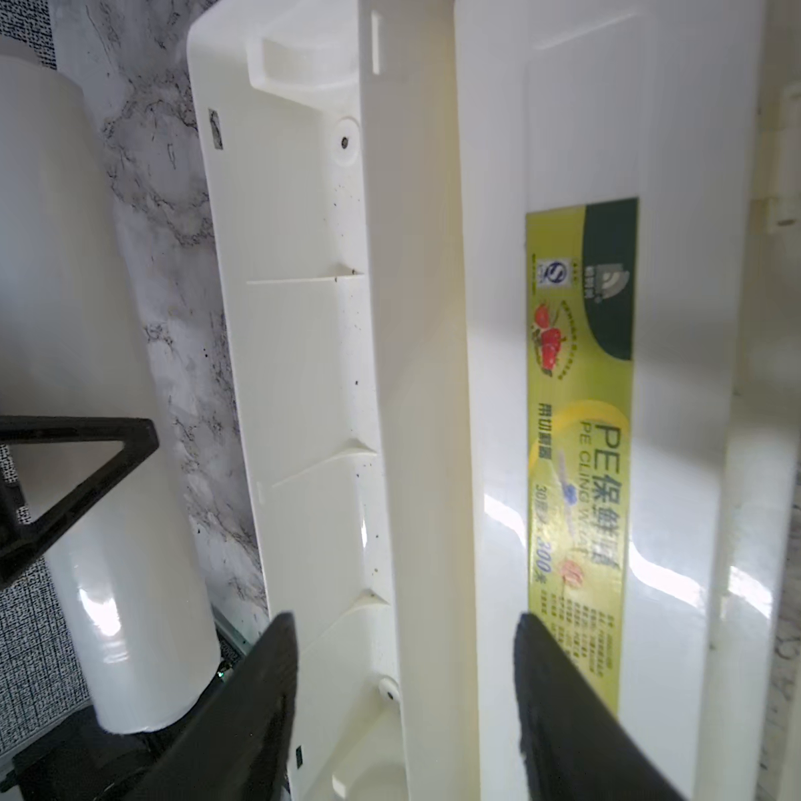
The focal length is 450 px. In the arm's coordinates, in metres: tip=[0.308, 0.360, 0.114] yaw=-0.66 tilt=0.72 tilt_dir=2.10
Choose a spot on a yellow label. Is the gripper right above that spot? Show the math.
Yellow label: pixel (580, 415)
Going straight down, the gripper lands at: (546, 522)
Error right in the picture ≈ 0.009 m
Error up in the picture ≈ 0.036 m
Picture right, in the arm's axes = (cos(yaw), sin(yaw)) = (cos(-0.66), sin(-0.66)) = (0.790, -0.613)
Picture up, in the arm's axes = (-sin(yaw), cos(yaw)) = (0.613, 0.790)
Move = error right × picture right + error up × picture up = 0.009 × (0.790, -0.613) + 0.036 × (0.613, 0.790) = (0.029, 0.023) m
New position = tip + move = (0.308, 0.360) + (0.029, 0.023) = (0.337, 0.383) m
Distance to move = √(0.029² + 0.023²) = 0.037 m
Lined up (within 0.02 m)? 0.037 ≥ 0.02, so no
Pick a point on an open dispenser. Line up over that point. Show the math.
Open dispenser: pixel (310, 347)
Going straight down, the gripper lands at: (546, 522)
Error right in the picture ≈ -0.124 m
Error up in the picture ≈ 0.043 m
Picture right, in the arm's axes = (cos(yaw), sin(yaw)) = (cos(-0.66), sin(-0.66)) = (0.790, -0.613)
Picture up, in the arm's axes = (-sin(yaw), cos(yaw)) = (0.613, 0.790)
Move = error right × picture right + error up × picture up = -0.124 × (0.790, -0.613) + 0.043 × (0.613, 0.790) = (-0.072, 0.110) m
New position = tip + move = (0.308, 0.360) + (-0.072, 0.110) = (0.236, 0.470) m
Distance to move = √((-0.072)² + 0.110²) = 0.131 m
Lined up before the move (within 0.02 m)? 0.131 ≥ 0.02, so no
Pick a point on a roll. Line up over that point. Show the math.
Roll: pixel (59, 347)
Going straight down, the gripper lands at: (546, 522)
Error right in the picture ≈ -0.202 m
Error up in the picture ≈ 0.043 m
Picture right, in the arm's axes = (cos(yaw), sin(yaw)) = (cos(-0.66), sin(-0.66)) = (0.790, -0.613)
Picture up, in the arm's axes = (-sin(yaw), cos(yaw)) = (0.613, 0.790)
Move = error right × picture right + error up × picture up = -0.202 × (0.790, -0.613) + 0.043 × (0.613, 0.790) = (-0.133, 0.158) m
New position = tip + move = (0.308, 0.360) + (-0.133, 0.158) = (0.175, 0.518) m
Distance to move = √((-0.133)² + 0.158²) = 0.207 m
Lined up before the move (within 0.02 m)? 0.207 ≥ 0.02, so no
